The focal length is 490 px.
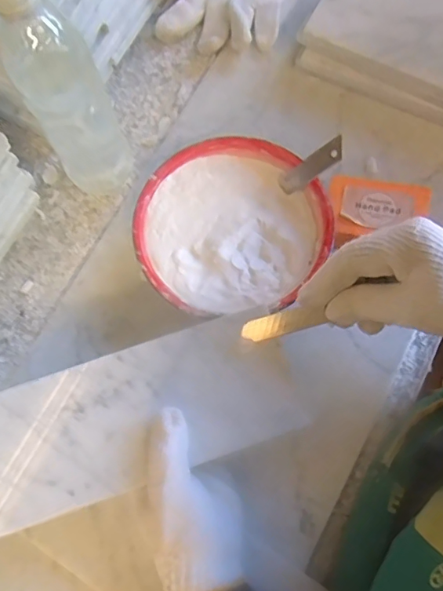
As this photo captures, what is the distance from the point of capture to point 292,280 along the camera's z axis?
423 mm

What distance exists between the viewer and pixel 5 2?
0.342 metres

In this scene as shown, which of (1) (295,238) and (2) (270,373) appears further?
(1) (295,238)

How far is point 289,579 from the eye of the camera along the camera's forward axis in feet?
1.174

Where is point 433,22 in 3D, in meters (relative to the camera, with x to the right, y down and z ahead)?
(0.203, -0.257, 0.491)

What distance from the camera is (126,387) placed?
373mm

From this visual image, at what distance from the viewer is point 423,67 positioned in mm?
477

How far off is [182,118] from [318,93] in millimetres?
140

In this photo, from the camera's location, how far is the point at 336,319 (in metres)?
0.354

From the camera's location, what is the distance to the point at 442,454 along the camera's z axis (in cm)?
29.8

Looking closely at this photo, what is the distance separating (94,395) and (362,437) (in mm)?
226

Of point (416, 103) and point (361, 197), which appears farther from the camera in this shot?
point (416, 103)

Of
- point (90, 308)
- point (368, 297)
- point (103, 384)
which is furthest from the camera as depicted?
point (90, 308)

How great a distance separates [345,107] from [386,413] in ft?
1.008

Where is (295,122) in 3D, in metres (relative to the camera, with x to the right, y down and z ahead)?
(0.077, -0.171, 0.516)

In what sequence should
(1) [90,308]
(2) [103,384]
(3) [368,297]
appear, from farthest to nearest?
1. (1) [90,308]
2. (2) [103,384]
3. (3) [368,297]

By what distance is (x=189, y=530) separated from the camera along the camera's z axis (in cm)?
32.6

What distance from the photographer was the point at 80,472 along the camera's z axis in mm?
352

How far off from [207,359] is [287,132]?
0.869 feet

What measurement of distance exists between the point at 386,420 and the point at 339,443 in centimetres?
5.0

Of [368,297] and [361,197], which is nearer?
[368,297]

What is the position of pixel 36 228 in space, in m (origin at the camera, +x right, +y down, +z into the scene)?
(-0.178, -0.062, 0.505)

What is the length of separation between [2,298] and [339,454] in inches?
13.52
